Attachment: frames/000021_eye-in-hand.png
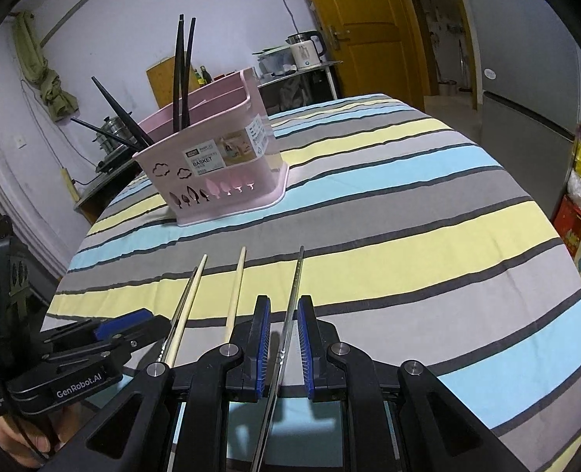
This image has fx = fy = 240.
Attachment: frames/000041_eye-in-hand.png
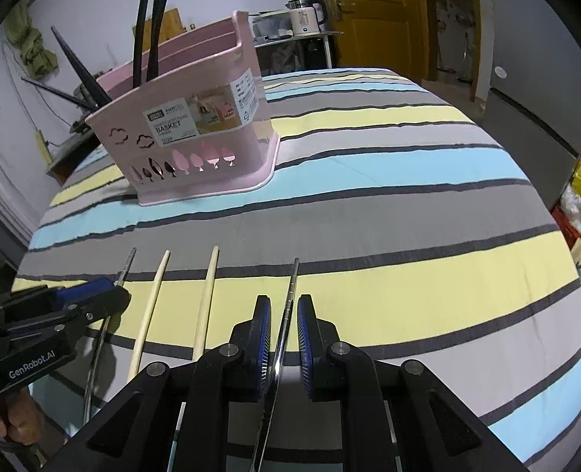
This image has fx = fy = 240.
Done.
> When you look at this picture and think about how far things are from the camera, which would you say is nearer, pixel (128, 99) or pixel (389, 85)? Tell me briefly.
That would be pixel (128, 99).
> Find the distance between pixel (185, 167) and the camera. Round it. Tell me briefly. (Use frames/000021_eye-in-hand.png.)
It's 22 centimeters away.
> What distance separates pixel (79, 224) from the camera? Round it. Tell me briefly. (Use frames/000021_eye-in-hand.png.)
102 centimeters, roughly.
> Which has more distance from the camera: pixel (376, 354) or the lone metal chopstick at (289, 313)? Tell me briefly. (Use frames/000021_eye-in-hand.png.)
The lone metal chopstick at (289, 313) is deeper.
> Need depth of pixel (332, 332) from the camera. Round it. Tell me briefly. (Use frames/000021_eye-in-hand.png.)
Its depth is about 9 centimeters.
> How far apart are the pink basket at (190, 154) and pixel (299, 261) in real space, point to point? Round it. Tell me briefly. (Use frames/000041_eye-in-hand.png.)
They're about 12 centimeters apart.
